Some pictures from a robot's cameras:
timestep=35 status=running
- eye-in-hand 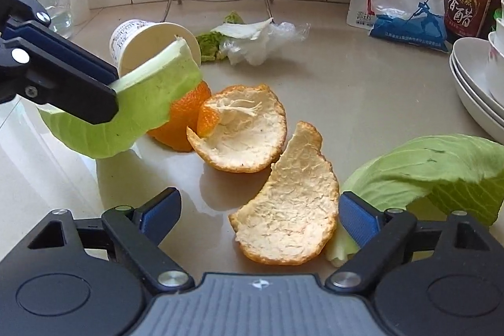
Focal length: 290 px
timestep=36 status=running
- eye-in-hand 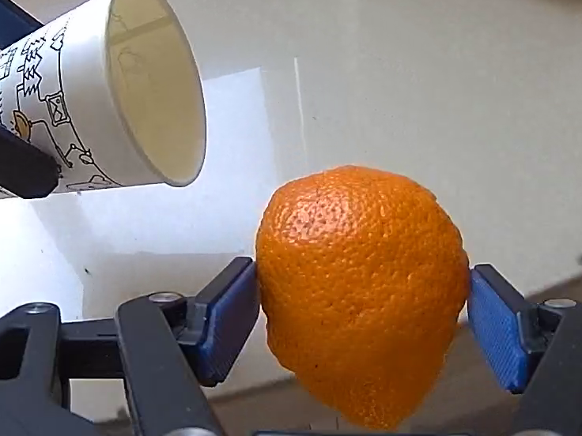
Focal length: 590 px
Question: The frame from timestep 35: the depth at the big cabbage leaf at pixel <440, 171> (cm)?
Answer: 11.9 centimeters.

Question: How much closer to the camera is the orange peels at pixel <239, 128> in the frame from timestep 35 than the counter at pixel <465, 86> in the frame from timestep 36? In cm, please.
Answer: 11.7 centimeters.

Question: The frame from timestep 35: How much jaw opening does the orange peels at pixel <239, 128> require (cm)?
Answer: 6.8 centimeters.

